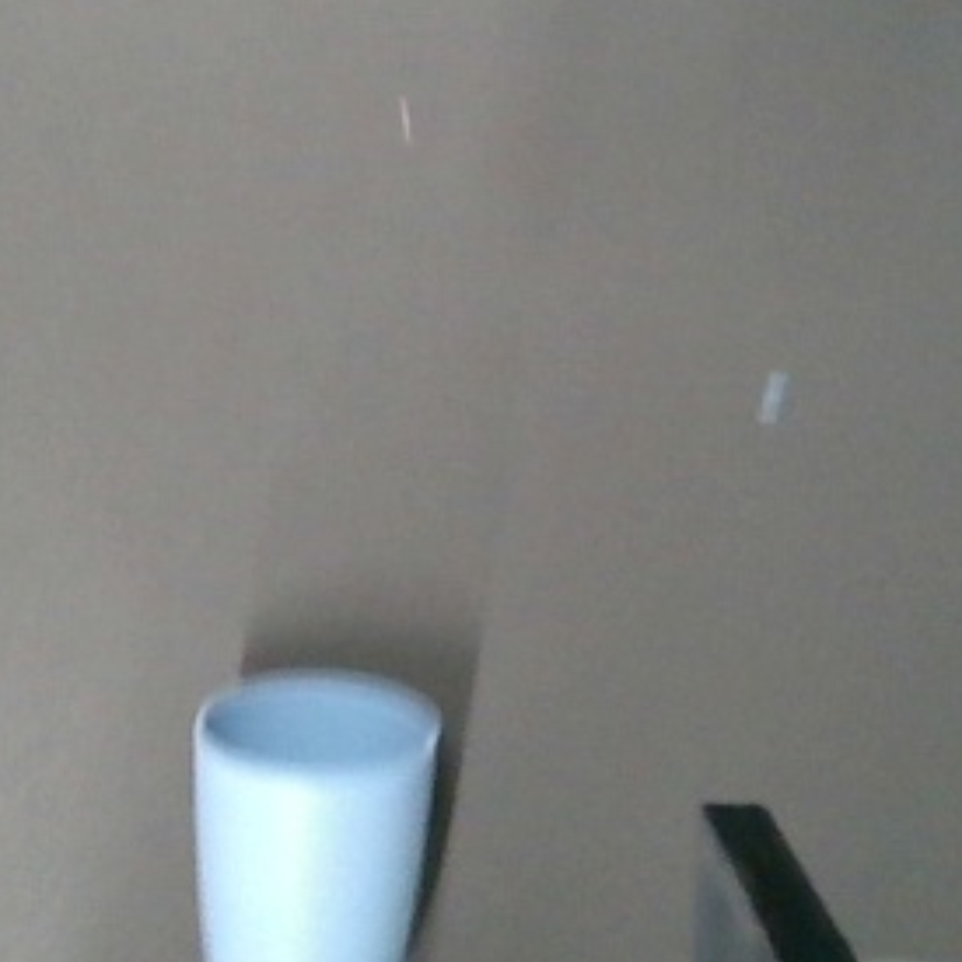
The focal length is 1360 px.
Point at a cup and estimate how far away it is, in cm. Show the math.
Pixel: (320, 827)
Edge pixels: (197, 874), (418, 874)
Span in pixels = 418 - 197 = 221 px
Real span ≈ 6.8 cm
Depth = focal length * real span / span in pixels = 1360 * 6.8 / 221 = 41.8 cm
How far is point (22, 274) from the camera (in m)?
0.46
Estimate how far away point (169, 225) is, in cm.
46.5
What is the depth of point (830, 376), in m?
0.47
